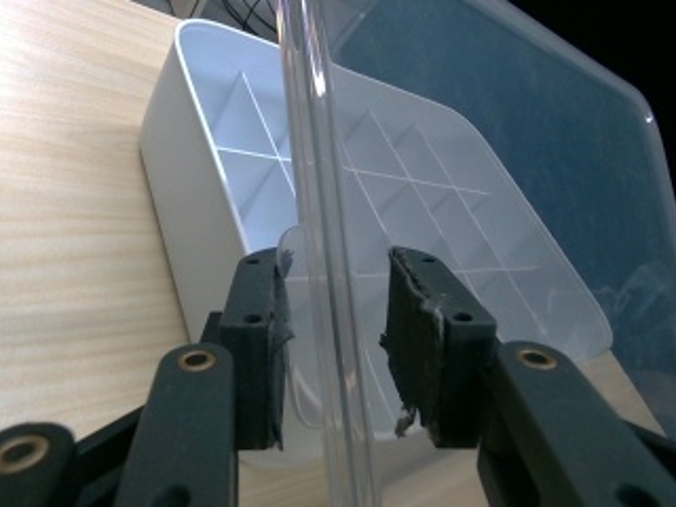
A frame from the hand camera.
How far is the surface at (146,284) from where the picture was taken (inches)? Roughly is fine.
It's roughly 9 in from the lens.
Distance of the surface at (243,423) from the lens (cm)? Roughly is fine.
Close to 8 cm.
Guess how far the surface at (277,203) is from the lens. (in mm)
The camera is 284 mm from the surface at (277,203).
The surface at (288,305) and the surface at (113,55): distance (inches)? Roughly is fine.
About 11 in, straight-line.
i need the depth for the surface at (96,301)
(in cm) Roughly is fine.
21 cm from the camera.
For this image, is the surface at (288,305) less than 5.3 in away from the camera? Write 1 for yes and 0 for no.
1
